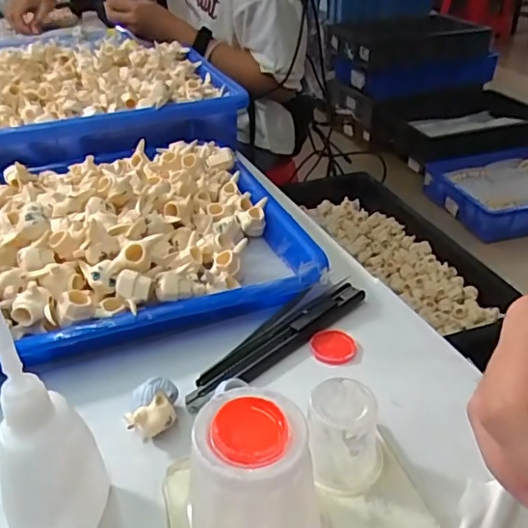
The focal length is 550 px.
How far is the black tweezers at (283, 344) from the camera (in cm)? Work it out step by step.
Edges: (185, 407), (356, 287)
Actual size parallel to the image plane ≈ 12.3 cm
Size in the image = √((356 - 185)² + (407 - 287)²) = 209 px
Depth = focal length · actual size / size in the image = 550 · 12.3 / 209 = 32.4 cm
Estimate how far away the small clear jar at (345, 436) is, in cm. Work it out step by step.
Edges: (338, 377), (350, 495)
Actual size parallel to the image plane ≈ 5.1 cm
Size in the image = √((350 - 338)² + (495 - 377)²) = 119 px
Depth = focal length · actual size / size in the image = 550 · 5.1 / 119 = 23.6 cm
